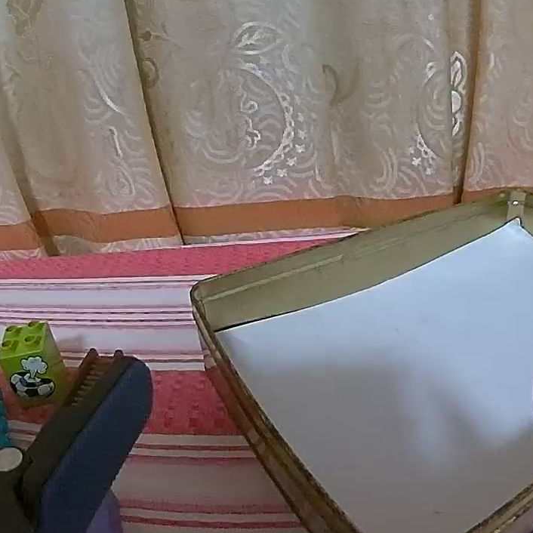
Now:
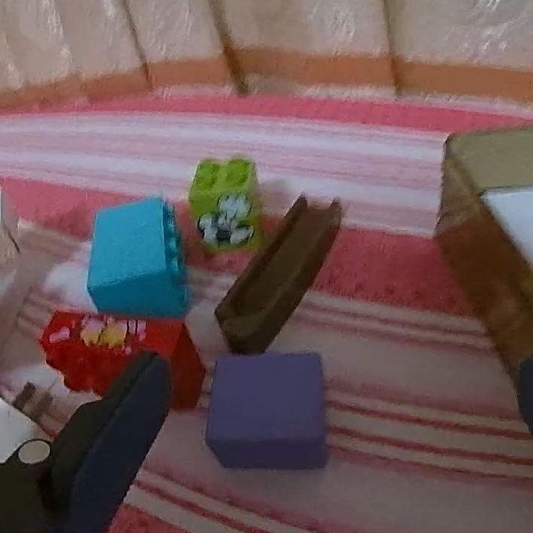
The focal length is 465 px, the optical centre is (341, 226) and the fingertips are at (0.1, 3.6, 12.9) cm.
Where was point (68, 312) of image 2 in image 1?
out of view
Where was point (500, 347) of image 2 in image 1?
[260, 458]
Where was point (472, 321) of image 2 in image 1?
[237, 437]
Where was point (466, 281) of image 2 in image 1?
[228, 407]
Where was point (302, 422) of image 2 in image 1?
out of view
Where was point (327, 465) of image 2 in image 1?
out of view
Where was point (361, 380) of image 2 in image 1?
[150, 497]
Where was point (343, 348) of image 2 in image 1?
[133, 473]
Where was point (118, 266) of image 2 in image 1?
out of view
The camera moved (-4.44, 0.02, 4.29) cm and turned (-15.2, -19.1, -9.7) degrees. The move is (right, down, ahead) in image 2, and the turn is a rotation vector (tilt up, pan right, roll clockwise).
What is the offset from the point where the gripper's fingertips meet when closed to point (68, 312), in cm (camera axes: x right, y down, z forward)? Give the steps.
Same point in image 1: out of view, so can't triangulate
Depth ≈ 16.0 cm
Right of the camera ≈ -10.9 cm
Down from the camera ≈ 3.5 cm
From the fingertips = (right, down, depth) − fingertips = (-10.9, 3.5, 16.0) − (0.1, 3.6, 12.9) = (-11.0, -0.1, 3.1) cm
Would closing now pinch that exact spot? no
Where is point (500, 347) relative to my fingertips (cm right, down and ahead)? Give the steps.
Same point in image 1: (260, 458)
Lens distortion: too large to triangulate
Depth ≈ 17.2 cm
Right of the camera ≈ 6.3 cm
Down from the camera ≈ 4.8 cm
From the fingertips = (right, down, depth) − fingertips = (6.3, 4.8, 17.2) − (0.1, 3.6, 12.9) = (6.2, 1.2, 4.3) cm
Would closing now pinch that exact spot? no
